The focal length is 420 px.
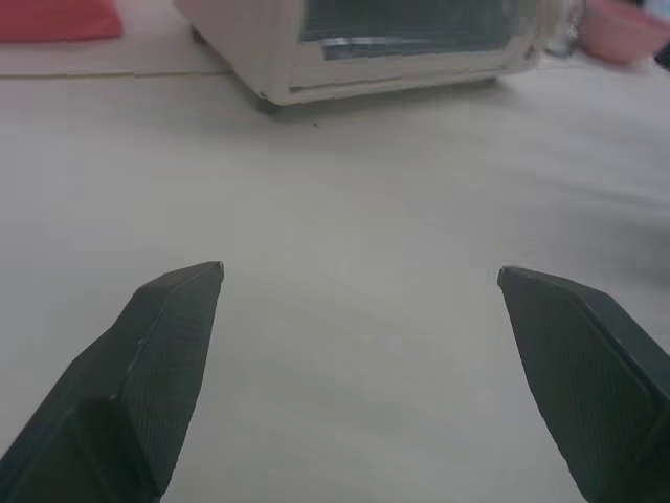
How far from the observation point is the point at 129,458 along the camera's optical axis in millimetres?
61

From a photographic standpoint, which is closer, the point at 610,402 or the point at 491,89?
the point at 610,402

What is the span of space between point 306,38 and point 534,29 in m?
0.258

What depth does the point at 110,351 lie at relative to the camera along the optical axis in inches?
2.45

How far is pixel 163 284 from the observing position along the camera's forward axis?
3.03 inches

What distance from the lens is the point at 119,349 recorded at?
0.204 feet

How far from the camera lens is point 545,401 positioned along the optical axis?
81mm

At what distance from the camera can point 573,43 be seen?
60.9cm

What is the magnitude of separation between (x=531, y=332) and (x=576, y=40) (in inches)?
27.81

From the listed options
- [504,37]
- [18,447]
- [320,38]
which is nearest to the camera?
[18,447]

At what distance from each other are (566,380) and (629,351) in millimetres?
15

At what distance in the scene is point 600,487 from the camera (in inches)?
2.57

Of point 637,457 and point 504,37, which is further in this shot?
point 504,37

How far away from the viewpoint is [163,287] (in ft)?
0.245

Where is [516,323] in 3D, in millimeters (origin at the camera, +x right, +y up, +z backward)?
(42, -16, -94)

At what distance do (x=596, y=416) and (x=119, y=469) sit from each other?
7.6 cm

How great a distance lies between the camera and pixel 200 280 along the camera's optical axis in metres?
0.087

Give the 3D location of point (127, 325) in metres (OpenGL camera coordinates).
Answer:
(-0.034, -0.012, -0.067)

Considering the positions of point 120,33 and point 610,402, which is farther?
point 120,33

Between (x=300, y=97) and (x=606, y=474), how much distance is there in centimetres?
27.0

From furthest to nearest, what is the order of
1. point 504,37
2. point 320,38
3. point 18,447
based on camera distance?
1. point 504,37
2. point 320,38
3. point 18,447

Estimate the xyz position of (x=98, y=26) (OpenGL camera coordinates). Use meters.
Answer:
(-0.178, 0.171, -0.306)
